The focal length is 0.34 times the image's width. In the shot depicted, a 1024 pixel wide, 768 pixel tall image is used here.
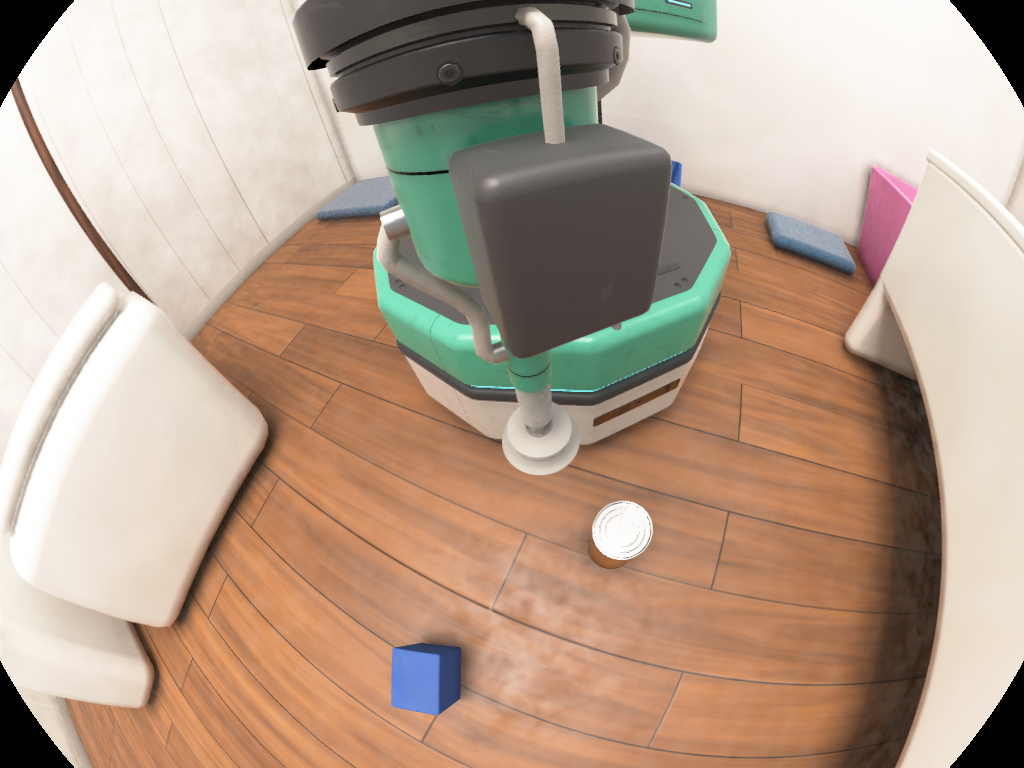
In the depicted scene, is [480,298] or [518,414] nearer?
[518,414]

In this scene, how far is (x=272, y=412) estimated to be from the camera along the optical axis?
0.669m

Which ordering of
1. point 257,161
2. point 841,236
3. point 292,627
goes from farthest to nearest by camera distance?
point 257,161 > point 841,236 > point 292,627

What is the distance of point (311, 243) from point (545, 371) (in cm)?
142.0

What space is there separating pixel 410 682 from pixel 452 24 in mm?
475

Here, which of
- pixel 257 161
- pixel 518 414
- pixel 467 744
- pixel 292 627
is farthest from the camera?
pixel 257 161

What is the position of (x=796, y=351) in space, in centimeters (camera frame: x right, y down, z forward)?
(58.9, -6.7, 55.8)

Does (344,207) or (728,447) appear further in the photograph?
(344,207)

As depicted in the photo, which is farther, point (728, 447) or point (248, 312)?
point (248, 312)

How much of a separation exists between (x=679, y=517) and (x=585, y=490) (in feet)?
0.477

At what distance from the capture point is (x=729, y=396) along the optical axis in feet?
1.744

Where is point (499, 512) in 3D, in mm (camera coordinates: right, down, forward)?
(-18, 186, 486)

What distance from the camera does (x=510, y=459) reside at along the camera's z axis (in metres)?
0.192

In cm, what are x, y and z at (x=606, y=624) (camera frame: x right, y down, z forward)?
(12.3, 31.2, 37.0)

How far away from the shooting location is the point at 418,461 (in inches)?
21.76

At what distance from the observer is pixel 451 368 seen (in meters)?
0.404

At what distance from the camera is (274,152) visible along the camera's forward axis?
1.023 m

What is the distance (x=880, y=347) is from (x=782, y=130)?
71.0 cm

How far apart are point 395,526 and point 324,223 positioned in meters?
1.358

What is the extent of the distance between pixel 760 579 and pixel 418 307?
0.588m

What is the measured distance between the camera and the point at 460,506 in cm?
49.9

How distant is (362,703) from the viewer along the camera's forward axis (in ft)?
1.062

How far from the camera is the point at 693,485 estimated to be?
45.9 cm
